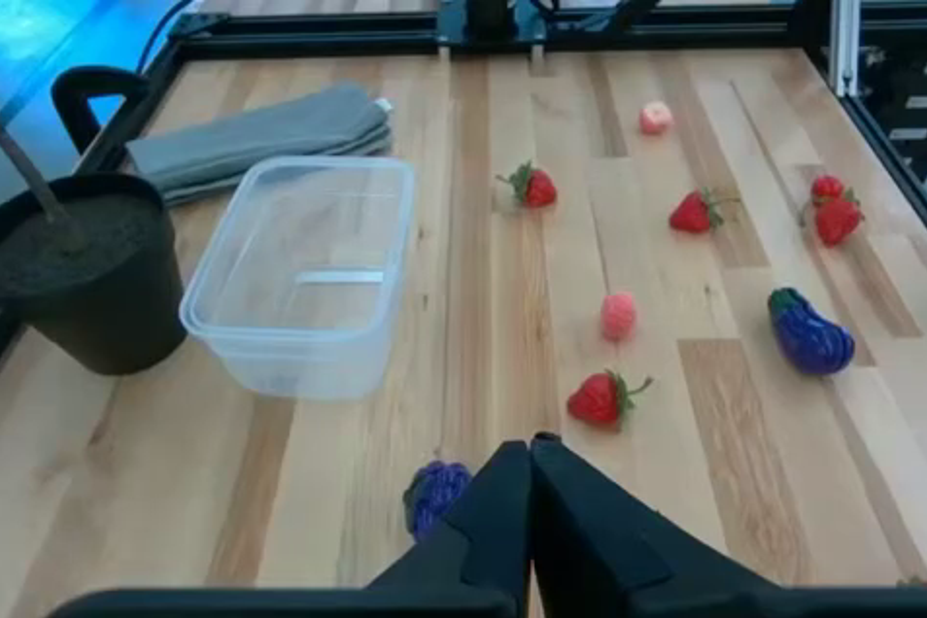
As seen in the frame, on which horizontal side of the fingertips is the black plant pot at [107, 317]?
left

Determine whether the gripper lies to the right or left of the red strawberry at [601, 401] in image coordinates.
left

Would a 10 centimeters forward shift leave the gripper's fingertips short of the black plant pot at [107, 317]? Yes or no?
yes

